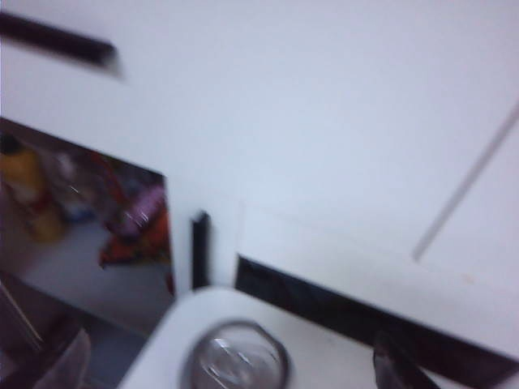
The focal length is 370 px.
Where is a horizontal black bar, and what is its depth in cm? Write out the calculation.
Position in the image: (96, 52)
Opposite edges: (52, 50), (58, 29)
Apparent size = √((58 − 52)² + (50 − 29)²) = 22 px
Physical size ≈ 1.4 cm
Depth = focal length × physical size ÷ apparent size = 370 × 1.4 ÷ 22 = 23.5 cm
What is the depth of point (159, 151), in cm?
27.4
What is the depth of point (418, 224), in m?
0.234
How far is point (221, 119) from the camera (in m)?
0.234
